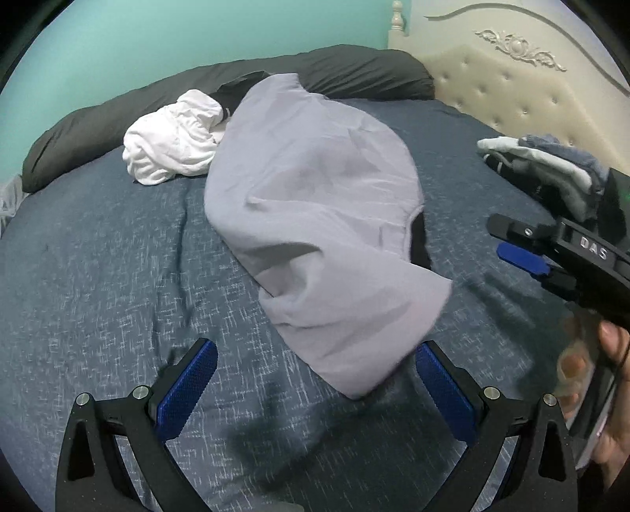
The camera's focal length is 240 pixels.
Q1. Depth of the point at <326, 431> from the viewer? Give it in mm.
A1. 137 mm

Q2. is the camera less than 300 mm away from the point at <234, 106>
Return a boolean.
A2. false

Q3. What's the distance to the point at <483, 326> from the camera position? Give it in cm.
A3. 18.3 cm

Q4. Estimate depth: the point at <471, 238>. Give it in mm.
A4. 263 mm

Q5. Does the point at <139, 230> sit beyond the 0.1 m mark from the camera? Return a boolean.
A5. true

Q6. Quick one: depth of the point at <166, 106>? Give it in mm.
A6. 336 mm

